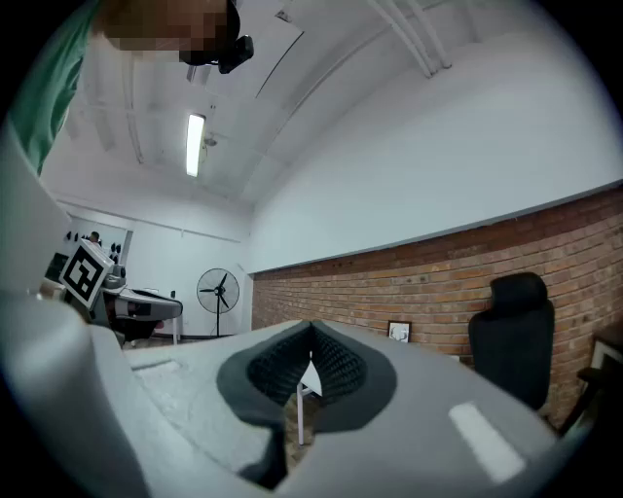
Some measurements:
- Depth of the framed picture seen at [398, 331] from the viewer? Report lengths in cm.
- That's 76.6 cm.
